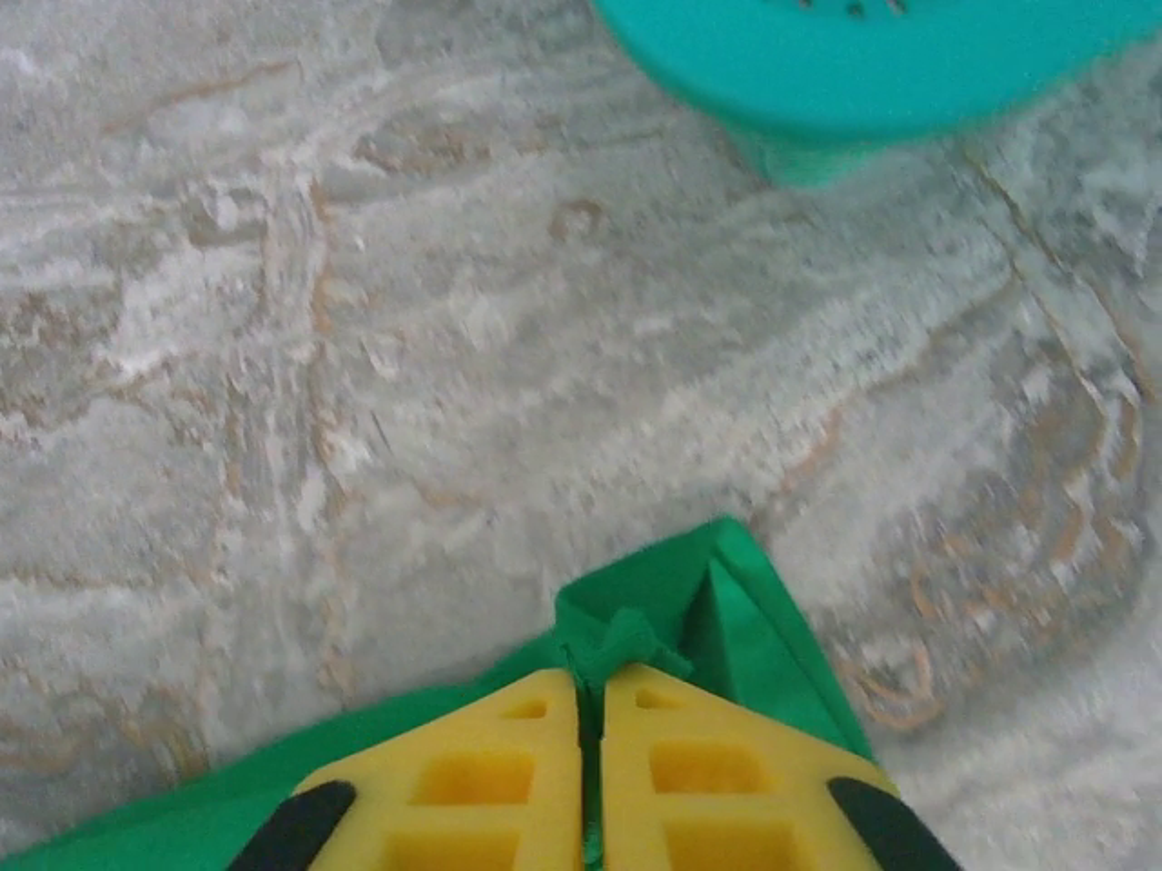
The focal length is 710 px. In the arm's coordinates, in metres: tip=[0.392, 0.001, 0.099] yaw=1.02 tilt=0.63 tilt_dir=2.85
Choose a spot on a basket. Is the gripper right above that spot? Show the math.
Basket: at (812, 82)
Spot straight below the gripper: (649, 635)
Error right in the picture ~ 0.029 m
Error up in the picture ~ 0.069 m
Picture right, in the arm's axes = (cos(yaw), sin(yaw)) = (cos(1.02), sin(1.02)) = (0.523, 0.852)
Picture up, in the arm's axes = (-sin(yaw), cos(yaw)) = (-0.852, 0.523)
Move = error right * picture right + error up * picture up = 0.029 * (0.523, 0.852) + 0.069 * (-0.852, 0.523) = (-0.044, 0.061) m
Target = tip + move = (0.392, 0.001) + (-0.044, 0.061) = (0.348, 0.062) m
Length of the move = sqrt((-0.044)**2 + 0.061**2) = 0.075 m
Lined up (within 0.02 m)? 0.075 >= 0.02, so no
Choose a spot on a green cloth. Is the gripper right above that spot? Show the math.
Green cloth: at (696, 606)
Spot straight below the gripper: (649, 635)
Error right in the picture ~ 0.011 m
Error up in the picture ~ 0.007 m
Picture right, in the arm's axes = (cos(yaw), sin(yaw)) = (cos(1.02), sin(1.02)) = (0.523, 0.852)
Picture up, in the arm's axes = (-sin(yaw), cos(yaw)) = (-0.852, 0.523)
Move = error right * picture right + error up * picture up = 0.011 * (0.523, 0.852) + 0.007 * (-0.852, 0.523) = (0.000, 0.013) m
Target = tip + move = (0.392, 0.001) + (0.000, 0.013) = (0.392, 0.014) m
Length of the move = sqrt(0.000**2 + 0.013**2) = 0.013 m
Lined up (within 0.02 m)? 0.013 < 0.02, so yes
